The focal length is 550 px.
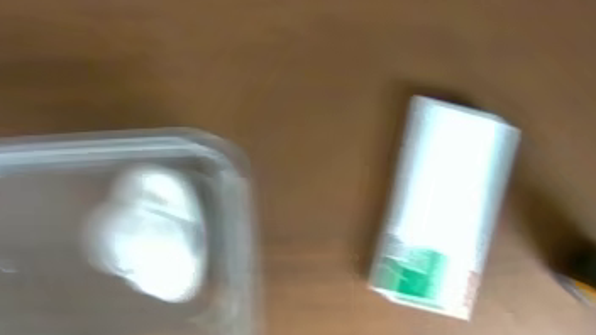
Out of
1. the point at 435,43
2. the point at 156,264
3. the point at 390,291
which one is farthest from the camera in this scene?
the point at 435,43

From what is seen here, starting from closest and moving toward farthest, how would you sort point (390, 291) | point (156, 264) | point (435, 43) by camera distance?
point (156, 264) → point (390, 291) → point (435, 43)

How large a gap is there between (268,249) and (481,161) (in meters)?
0.143

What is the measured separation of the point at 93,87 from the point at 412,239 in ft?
0.722

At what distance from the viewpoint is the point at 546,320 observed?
355mm

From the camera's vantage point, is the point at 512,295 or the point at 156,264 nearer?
the point at 156,264

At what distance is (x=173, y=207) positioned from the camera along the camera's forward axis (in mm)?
249

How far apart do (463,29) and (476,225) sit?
12.6 cm

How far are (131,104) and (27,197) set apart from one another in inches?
3.52

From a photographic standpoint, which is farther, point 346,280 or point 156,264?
point 346,280

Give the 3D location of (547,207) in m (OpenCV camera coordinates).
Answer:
(0.163, 0.026, 0.356)

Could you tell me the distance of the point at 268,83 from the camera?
35.4 centimetres

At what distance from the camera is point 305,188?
35.4 centimetres

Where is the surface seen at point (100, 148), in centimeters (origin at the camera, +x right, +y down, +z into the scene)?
(-9.1, -0.9, 25.5)

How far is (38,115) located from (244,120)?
13.1 centimetres

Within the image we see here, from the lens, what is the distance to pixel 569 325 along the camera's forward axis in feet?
1.167

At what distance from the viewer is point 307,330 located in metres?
0.353

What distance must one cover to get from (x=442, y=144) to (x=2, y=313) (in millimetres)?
299

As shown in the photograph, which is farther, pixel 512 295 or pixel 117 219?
pixel 512 295

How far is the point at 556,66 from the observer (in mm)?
358

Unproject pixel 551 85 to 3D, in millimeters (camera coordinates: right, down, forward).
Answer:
(163, -52, 358)

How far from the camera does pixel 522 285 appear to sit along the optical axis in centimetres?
35.6

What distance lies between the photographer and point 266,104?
35.4 centimetres
